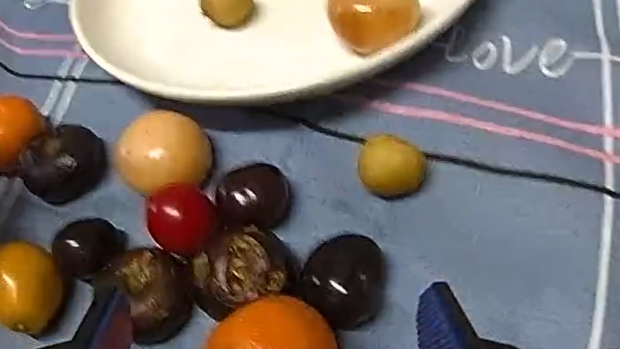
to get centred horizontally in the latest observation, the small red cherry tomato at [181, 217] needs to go right.
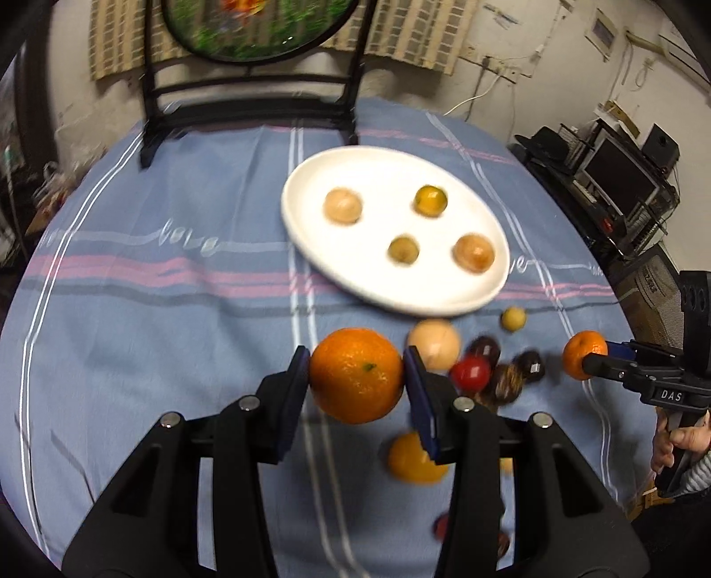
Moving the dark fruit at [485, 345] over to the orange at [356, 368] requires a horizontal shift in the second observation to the left.
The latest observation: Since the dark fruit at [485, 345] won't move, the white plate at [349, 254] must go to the right in the image to meet it.
